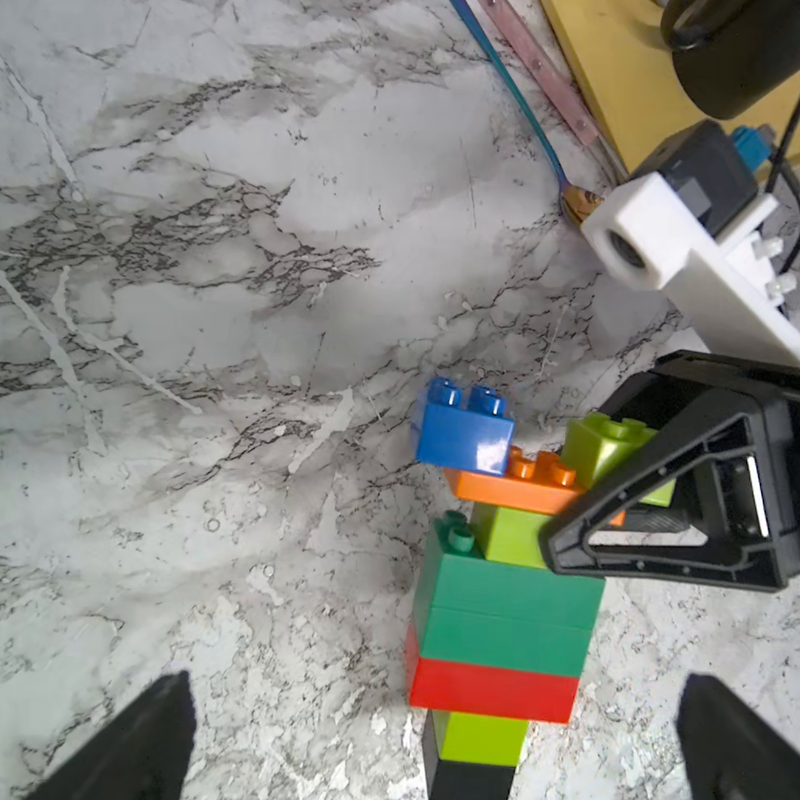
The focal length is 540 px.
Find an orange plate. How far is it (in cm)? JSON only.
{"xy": [517, 488], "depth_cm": 18.2}
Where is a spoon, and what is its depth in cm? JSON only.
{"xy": [500, 68], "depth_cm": 32.8}
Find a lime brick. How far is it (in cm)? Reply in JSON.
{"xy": [609, 447], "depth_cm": 18.3}
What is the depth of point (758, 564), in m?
0.180
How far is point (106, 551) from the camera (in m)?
0.212
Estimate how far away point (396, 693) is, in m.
0.247
